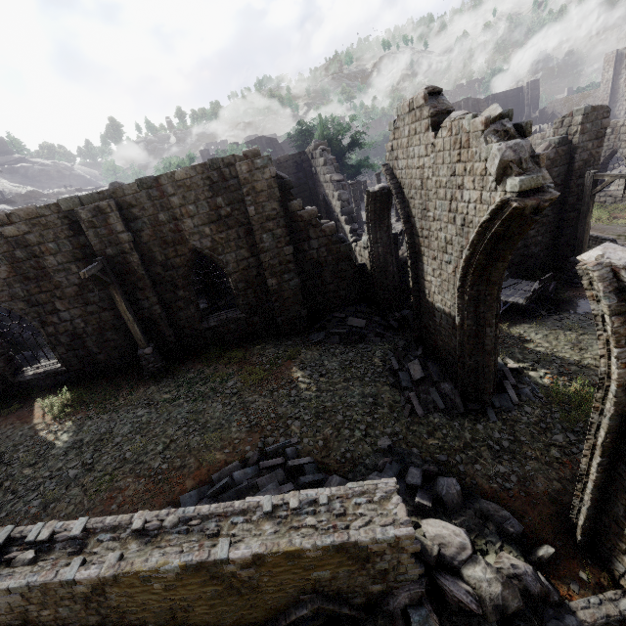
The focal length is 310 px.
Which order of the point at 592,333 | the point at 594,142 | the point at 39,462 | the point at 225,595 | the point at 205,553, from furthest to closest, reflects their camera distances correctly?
1. the point at 594,142
2. the point at 592,333
3. the point at 39,462
4. the point at 225,595
5. the point at 205,553

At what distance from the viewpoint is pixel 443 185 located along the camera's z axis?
23.3ft

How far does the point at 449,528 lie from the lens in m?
5.81

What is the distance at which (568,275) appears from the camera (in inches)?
561

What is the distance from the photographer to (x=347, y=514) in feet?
16.3

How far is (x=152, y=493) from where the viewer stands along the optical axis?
7.62 metres

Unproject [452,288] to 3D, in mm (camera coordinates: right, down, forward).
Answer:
(3543, -634, 7957)

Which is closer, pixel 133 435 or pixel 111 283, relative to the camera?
pixel 133 435

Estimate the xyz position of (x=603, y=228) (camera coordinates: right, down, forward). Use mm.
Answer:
(18589, -5423, 20062)

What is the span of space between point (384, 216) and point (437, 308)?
4.56 m

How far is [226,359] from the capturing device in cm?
1231

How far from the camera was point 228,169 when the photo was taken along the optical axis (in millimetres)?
11188

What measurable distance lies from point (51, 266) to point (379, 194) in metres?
12.1

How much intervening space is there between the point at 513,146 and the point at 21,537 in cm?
993

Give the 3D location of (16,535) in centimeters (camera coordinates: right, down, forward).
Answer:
(-454, 340, 479)

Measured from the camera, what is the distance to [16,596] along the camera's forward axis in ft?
13.6

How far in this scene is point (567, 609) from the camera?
17.2ft

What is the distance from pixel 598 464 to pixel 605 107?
15.4 meters

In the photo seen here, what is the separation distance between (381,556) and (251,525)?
206 cm

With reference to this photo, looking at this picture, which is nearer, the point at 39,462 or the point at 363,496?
the point at 363,496

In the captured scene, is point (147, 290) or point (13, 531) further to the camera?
point (147, 290)

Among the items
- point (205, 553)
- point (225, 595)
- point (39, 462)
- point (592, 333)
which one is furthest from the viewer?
point (592, 333)

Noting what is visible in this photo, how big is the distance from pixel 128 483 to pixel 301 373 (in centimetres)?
574
